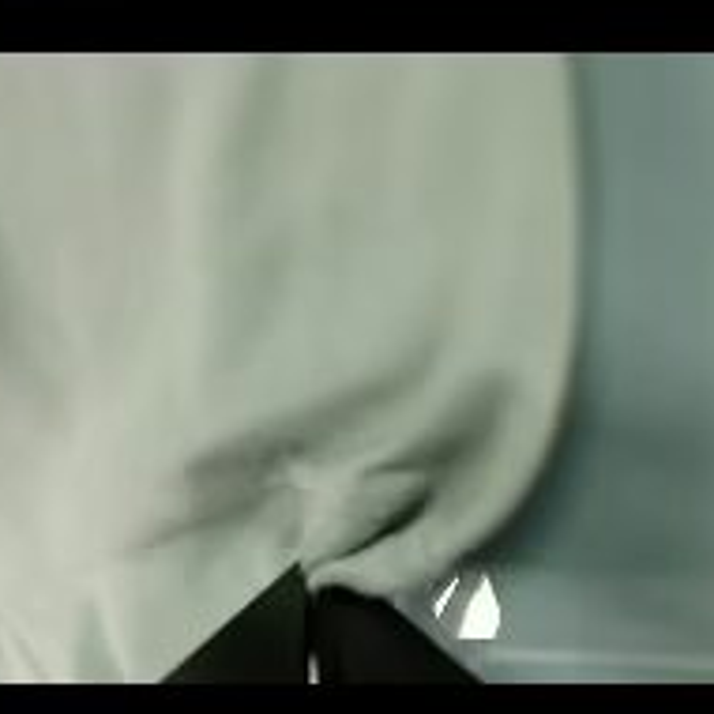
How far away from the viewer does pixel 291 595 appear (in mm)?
166

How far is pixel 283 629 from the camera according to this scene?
0.148 m

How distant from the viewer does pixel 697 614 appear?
0.141 m

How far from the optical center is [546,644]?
0.160 metres

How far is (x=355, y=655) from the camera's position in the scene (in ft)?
0.466

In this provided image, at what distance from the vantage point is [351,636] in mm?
149

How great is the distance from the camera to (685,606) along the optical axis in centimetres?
14.1

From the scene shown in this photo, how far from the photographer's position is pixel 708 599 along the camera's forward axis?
13.9cm

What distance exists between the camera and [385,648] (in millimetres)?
141
